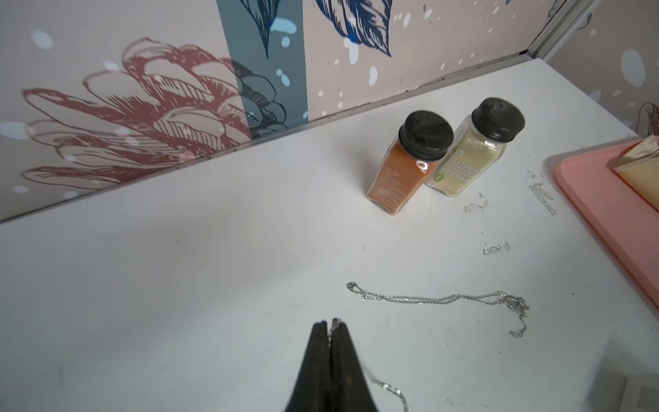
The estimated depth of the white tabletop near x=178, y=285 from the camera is 0.214 m.
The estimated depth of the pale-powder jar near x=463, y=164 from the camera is 0.247 m.
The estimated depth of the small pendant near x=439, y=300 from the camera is 0.235 m.
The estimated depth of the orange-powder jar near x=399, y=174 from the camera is 0.217 m.
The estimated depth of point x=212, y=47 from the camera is 0.227 m.
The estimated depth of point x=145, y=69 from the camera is 0.212 m.
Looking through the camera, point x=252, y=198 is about 0.264 m away.
